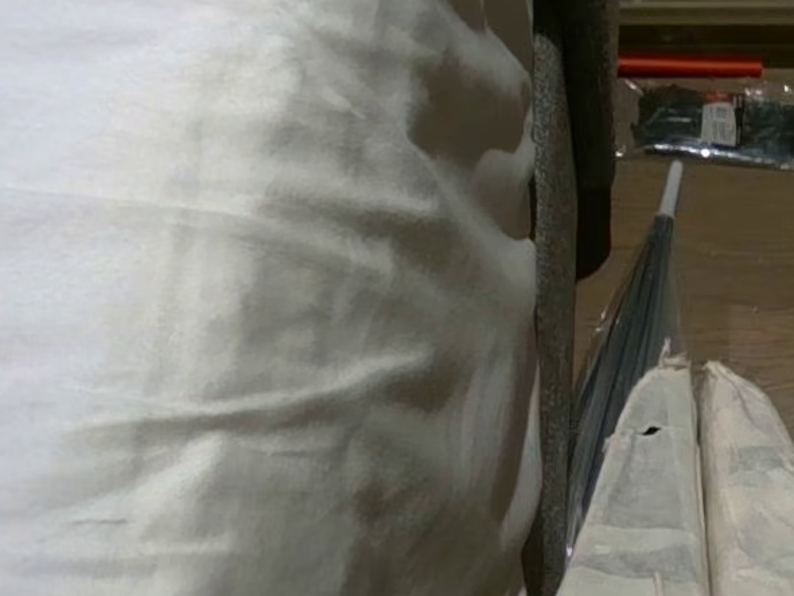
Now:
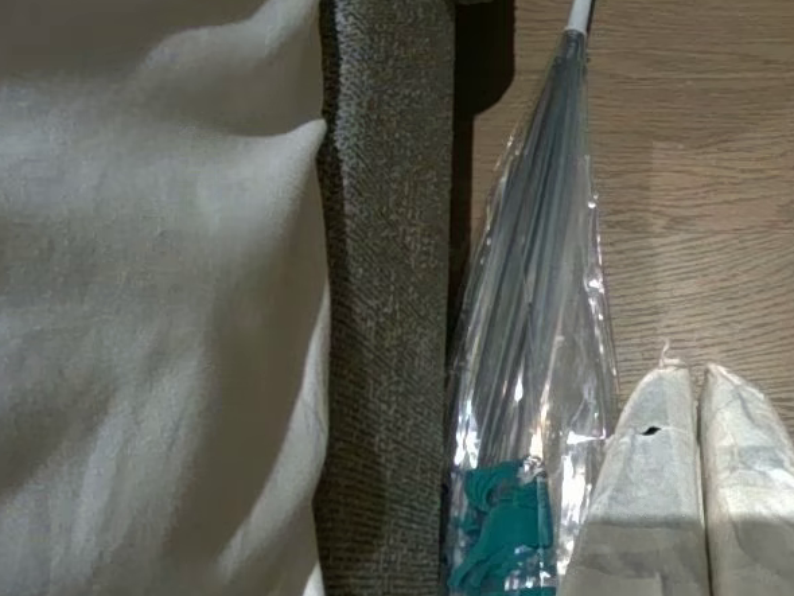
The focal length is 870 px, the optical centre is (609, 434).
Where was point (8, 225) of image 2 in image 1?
[455, 233]
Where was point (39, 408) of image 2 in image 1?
[453, 359]
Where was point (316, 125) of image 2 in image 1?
[531, 242]
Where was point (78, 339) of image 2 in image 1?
[466, 323]
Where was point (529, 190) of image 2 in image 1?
[627, 339]
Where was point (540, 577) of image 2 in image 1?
out of view
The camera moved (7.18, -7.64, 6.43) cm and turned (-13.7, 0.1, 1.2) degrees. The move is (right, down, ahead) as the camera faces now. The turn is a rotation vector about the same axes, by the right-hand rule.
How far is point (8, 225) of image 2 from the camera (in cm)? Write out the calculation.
Match in image 1: (455, 233)
Lens distortion: small
With the camera's turn undone = (455, 233) rotated by (13.7, -0.1, -1.2) degrees = (433, 0)
Shift in x = 433 − 8 = 425 px
Pixels from centre = 433 − 609 = -176 px
Depth = (focal length × move right − pixels from centre × move ahead) / shift = (870 × 7.18 − (-176) × 6.43) / 425 = (6246.6 − (-1131.68)) / 425 = 7378.28 / 425 = 17.4 cm
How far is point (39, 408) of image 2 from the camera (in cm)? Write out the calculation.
Match in image 1: (453, 359)
Lens distortion: small
With the camera's turn undone = (453, 359) rotated by (13.7, -0.1, -1.2) degrees = (440, 144)
Shift in x = 440 − 39 = 401 px
Pixels from centre = 440 − 609 = -169 px
Depth = (focal length × move right − pixels from centre × move ahead) / shift = (870 × 7.18 − (-169) × 6.43) / 401 = (6246.6 − (-1086.67)) / 401 = 7333.27 / 401 = 18.3 cm
